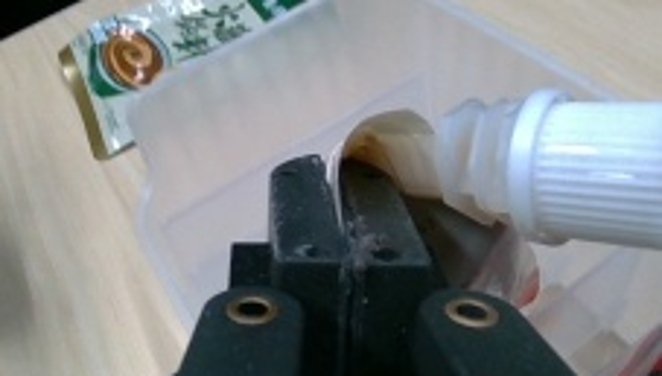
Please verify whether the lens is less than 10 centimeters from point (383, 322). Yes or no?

yes

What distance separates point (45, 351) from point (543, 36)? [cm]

The distance is about 30.8 centimeters.

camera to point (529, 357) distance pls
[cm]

Close to 6.5 centimeters.

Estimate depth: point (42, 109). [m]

0.393 meters.

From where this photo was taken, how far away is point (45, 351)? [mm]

278 millimeters, roughly.

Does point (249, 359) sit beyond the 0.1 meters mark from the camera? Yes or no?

no

